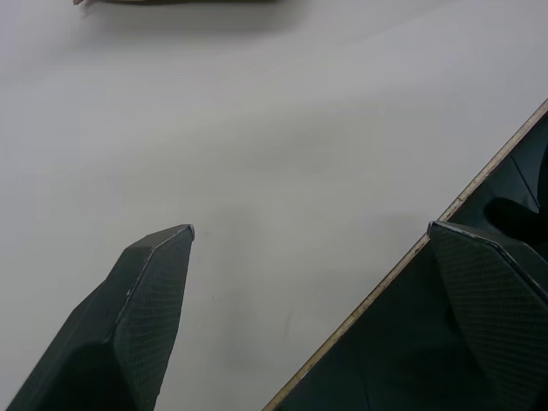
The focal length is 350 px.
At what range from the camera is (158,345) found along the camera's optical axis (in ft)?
0.225

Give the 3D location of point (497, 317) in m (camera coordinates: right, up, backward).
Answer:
(0.046, -0.023, -0.069)

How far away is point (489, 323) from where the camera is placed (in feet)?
0.235

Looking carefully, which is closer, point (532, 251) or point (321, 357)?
point (532, 251)

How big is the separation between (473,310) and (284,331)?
0.055 m

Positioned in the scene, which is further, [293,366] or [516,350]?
[293,366]

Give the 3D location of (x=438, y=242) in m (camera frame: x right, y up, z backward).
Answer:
(0.046, -0.010, -0.096)

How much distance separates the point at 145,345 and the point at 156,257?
18 millimetres

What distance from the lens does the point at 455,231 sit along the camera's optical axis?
3.46 inches

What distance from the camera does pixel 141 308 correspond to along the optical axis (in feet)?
0.209

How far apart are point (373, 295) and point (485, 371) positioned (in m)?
0.039

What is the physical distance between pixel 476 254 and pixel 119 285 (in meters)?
0.076

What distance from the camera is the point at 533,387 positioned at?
5.9cm

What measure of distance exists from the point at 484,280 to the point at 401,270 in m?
0.037

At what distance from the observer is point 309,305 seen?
4.34 inches

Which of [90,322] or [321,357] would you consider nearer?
[90,322]

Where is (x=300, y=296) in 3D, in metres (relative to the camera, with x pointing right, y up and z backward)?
(0.009, -0.030, -0.112)

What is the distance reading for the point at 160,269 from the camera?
2.92 inches

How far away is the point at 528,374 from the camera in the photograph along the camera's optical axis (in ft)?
0.198

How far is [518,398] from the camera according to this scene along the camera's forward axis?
0.202ft

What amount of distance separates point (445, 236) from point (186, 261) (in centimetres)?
7.0
